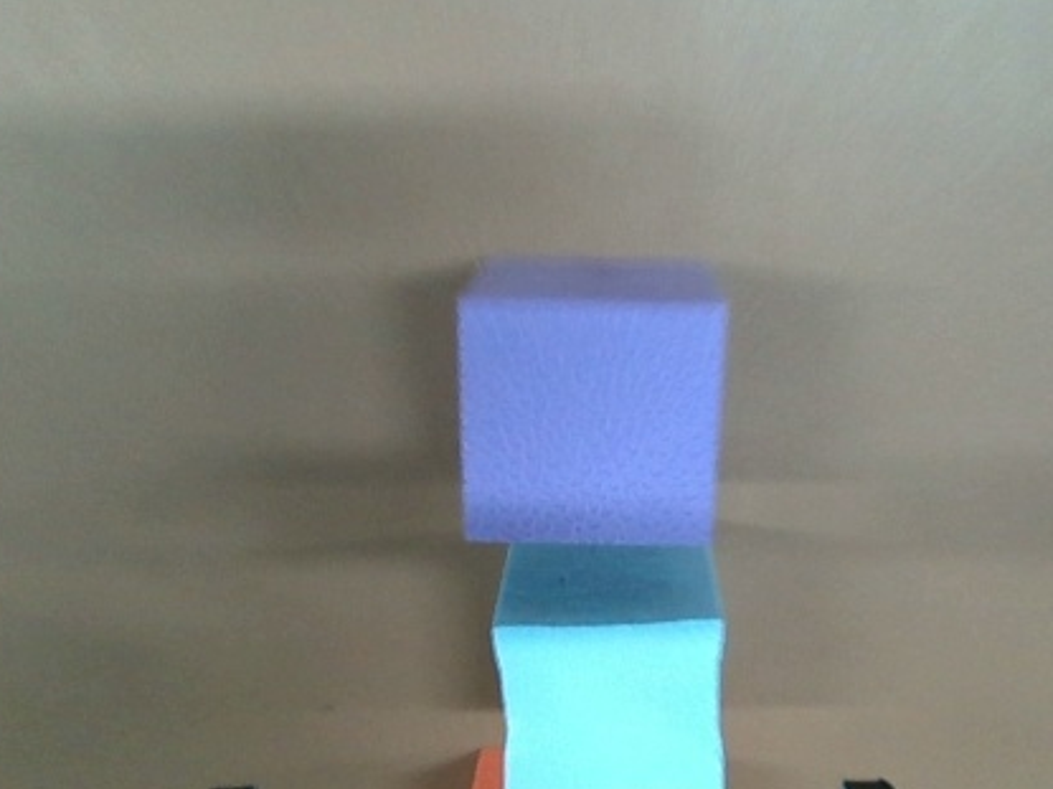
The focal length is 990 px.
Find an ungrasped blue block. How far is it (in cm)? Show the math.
Position in the image: (607, 630)
Endpoints: (501, 679), (719, 679)
Apparent size = 719 - 501 = 218 px
Actual size ≈ 4.6 cm
Depth = focal length * actual size / apparent size = 990 * 4.6 / 218 = 20.9 cm
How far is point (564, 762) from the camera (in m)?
0.214
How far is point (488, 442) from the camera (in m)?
0.217
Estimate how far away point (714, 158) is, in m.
0.257
